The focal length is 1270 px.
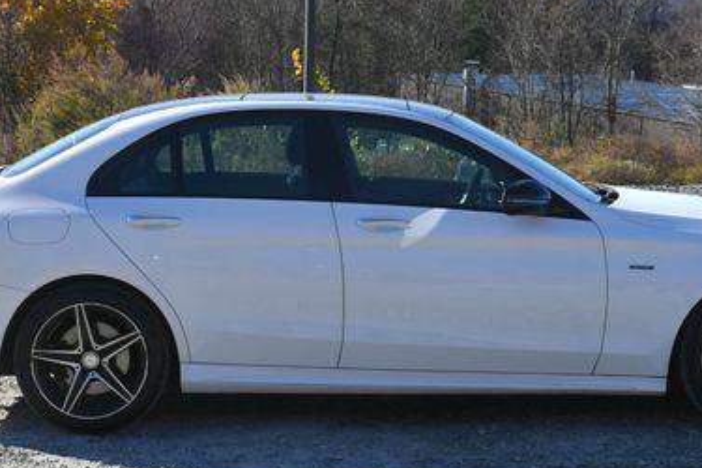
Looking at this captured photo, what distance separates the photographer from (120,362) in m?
5.80

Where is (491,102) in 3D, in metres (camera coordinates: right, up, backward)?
(4.96, 4.66, -44.48)

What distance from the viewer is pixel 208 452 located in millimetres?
5620

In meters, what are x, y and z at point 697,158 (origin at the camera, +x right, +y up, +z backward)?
(5.79, 1.26, -20.98)

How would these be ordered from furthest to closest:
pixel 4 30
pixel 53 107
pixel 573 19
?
pixel 573 19
pixel 4 30
pixel 53 107

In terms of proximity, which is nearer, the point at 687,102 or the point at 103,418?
the point at 103,418

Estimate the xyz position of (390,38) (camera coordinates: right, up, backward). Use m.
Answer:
(1.54, 7.69, -49.47)

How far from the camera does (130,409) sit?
5795mm

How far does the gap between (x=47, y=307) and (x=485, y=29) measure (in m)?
47.9

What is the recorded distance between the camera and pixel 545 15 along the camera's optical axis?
158 ft

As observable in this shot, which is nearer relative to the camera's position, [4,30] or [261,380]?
[261,380]

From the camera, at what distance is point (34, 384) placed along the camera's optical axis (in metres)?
5.78

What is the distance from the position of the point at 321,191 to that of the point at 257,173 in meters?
0.32

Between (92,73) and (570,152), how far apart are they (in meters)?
7.89

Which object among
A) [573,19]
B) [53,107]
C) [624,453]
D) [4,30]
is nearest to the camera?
[624,453]

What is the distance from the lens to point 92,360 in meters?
5.79

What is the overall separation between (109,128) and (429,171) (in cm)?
154

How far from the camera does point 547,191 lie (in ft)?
19.0

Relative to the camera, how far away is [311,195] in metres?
5.81

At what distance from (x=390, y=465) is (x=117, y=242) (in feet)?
5.13

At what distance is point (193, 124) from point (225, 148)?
19 centimetres

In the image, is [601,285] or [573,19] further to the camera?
[573,19]

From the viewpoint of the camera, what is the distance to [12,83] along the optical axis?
39294mm
